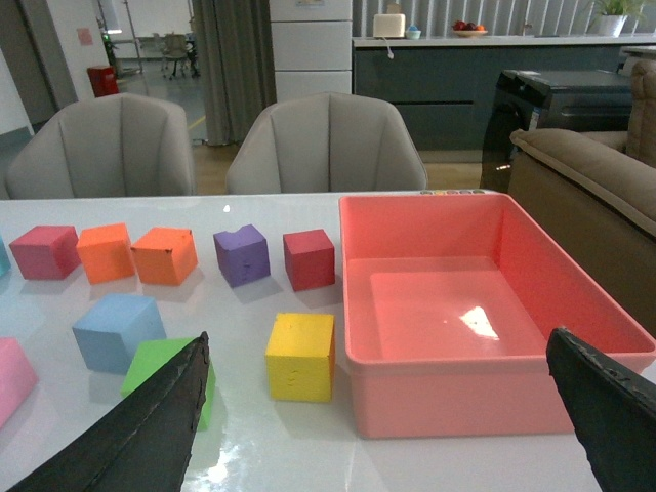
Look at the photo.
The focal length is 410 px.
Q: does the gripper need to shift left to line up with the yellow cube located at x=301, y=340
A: Yes.
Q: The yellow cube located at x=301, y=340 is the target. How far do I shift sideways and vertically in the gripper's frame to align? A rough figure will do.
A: Go 3 cm left and 20 cm down.
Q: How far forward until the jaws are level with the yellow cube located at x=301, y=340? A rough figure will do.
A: Looks like 22 cm.
